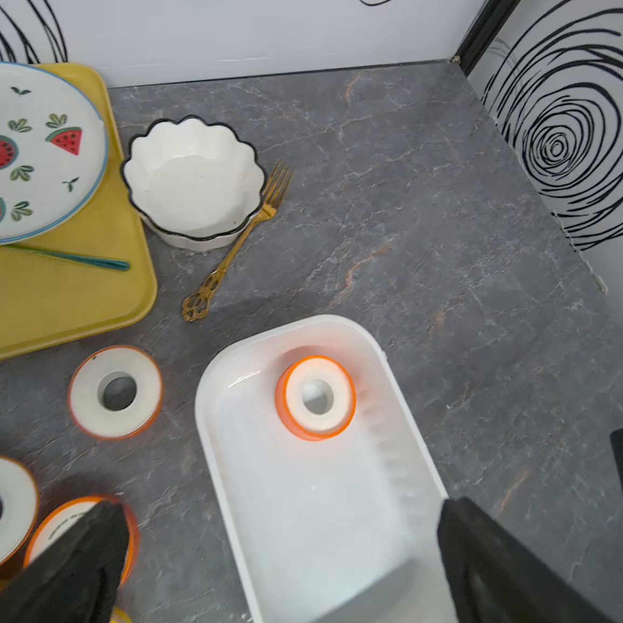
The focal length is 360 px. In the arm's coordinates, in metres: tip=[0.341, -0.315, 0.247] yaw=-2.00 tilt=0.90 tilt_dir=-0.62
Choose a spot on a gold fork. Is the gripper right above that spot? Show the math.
Gold fork: pixel (196, 304)
Where the gripper would land: (225, 491)
Offset right in the picture ≈ -0.031 m
Offset up in the picture ≈ 0.155 m
Picture right, in the arm's axes = (cos(yaw), sin(yaw)) = (cos(-2.00), sin(-2.00)) = (-0.416, -0.909)
Picture up, in the arm's axes = (-sin(yaw), cos(yaw)) = (0.909, -0.416)
Move = offset right × picture right + offset up × picture up = -0.031 × (-0.416, -0.909) + 0.155 × (0.909, -0.416) = (0.154, -0.036) m
Goal = tip + move = (0.341, -0.315) + (0.154, -0.036) = (0.495, -0.351) m
Distance to move = √(0.154² + (-0.036)²) = 0.158 m
Lined up (within 0.02 m)? 0.158 ≥ 0.02, so no
